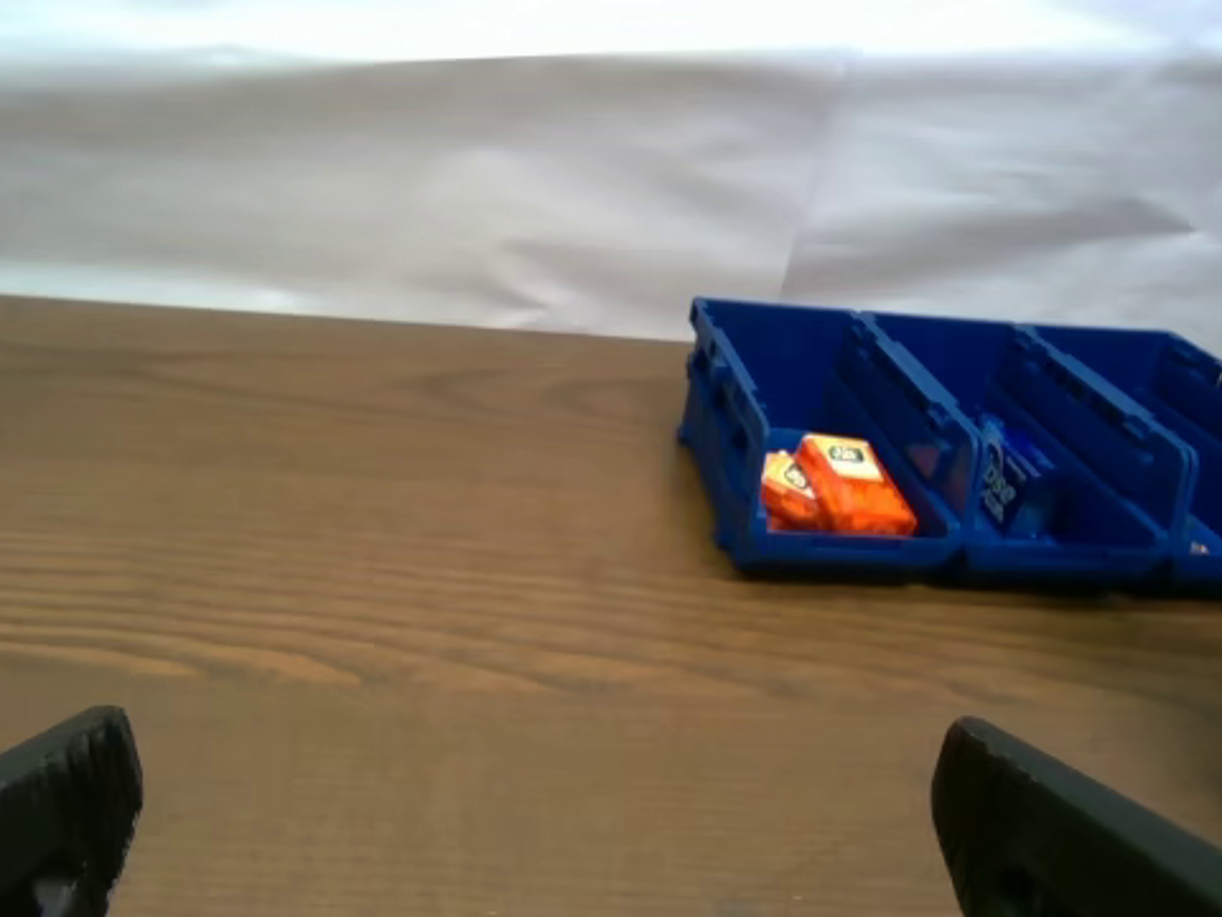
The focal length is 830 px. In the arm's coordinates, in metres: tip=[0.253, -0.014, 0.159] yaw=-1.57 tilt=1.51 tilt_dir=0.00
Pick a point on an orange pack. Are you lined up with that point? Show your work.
Orange pack: pixel (861, 505)
Spot straight below the gripper: below the picture
Offset right in the picture ~ 0.151 m
Offset up in the picture ~ 0.261 m
Picture right, in the arm's axes = (cos(yaw), sin(yaw)) = (cos(-1.57), sin(-1.57)) = (0.001, -1.000)
Picture up, in the arm's axes = (-sin(yaw), cos(yaw)) = (1.000, 0.001)
Move = offset right * picture right + offset up * picture up = 0.151 * (0.001, -1.000) + 0.261 * (1.000, 0.001) = (0.261, -0.151) m
Target = tip + move = (0.253, -0.014) + (0.261, -0.151) = (0.514, -0.165) m
Distance to move = sqrt(0.261**2 + (-0.151)**2) = 0.302 m
Lined up (within 0.02 m)? 0.302 >= 0.02, so no
